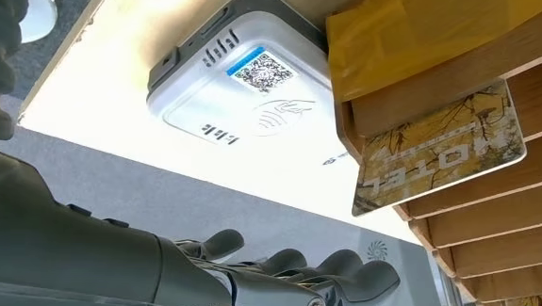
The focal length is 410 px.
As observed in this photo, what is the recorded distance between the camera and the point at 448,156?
0.118 metres

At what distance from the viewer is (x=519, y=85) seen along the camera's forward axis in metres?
0.144

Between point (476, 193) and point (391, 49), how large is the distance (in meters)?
0.067

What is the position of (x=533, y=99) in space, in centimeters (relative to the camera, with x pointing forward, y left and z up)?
(13.9, -9.2, 1.9)

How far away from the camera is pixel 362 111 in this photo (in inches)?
6.21

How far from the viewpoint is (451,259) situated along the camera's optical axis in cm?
20.3

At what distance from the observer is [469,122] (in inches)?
4.79

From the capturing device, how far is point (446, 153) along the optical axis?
0.393ft

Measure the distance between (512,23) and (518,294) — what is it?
144 millimetres

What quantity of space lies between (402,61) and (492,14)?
32mm

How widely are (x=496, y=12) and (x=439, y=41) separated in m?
0.019

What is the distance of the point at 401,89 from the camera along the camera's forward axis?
0.486 feet

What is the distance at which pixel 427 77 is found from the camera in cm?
14.2

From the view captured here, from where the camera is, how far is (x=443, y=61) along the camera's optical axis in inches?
5.47

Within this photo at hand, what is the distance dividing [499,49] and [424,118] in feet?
0.103

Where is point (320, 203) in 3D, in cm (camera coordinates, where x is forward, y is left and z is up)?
(39.6, -4.8, -5.0)

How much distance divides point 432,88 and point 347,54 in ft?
0.135

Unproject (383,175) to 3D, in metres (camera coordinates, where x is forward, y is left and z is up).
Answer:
(0.133, -0.037, -0.008)
